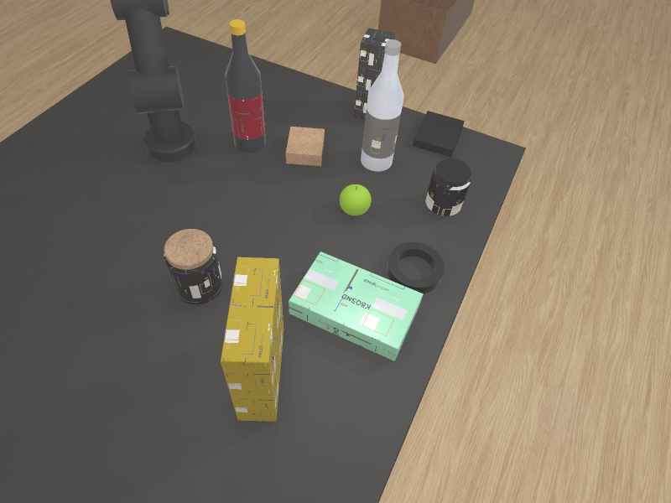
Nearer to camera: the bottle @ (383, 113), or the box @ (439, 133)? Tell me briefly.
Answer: Closer: the bottle
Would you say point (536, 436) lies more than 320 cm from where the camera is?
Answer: Nope.
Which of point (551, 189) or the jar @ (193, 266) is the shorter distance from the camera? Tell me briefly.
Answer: The jar @ (193, 266).
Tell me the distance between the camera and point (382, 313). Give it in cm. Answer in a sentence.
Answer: The depth is 91.3 cm.
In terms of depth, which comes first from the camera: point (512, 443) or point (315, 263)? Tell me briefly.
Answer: Looks like point (315, 263).
